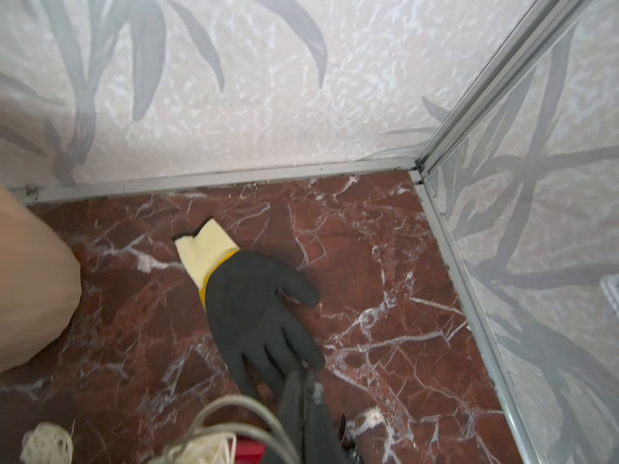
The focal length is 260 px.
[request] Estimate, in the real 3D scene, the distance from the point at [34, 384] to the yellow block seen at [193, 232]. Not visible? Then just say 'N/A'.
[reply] N/A
[request] Where in the image do you see the black glove, and how far from the camera (in metres)? Not visible? Then just say 'N/A'.
[reply] [259, 313], 0.312 m
[request] For the log: distance between the point at [593, 335] and the point at [462, 244]?
[reply] Best guess: 0.197 m.
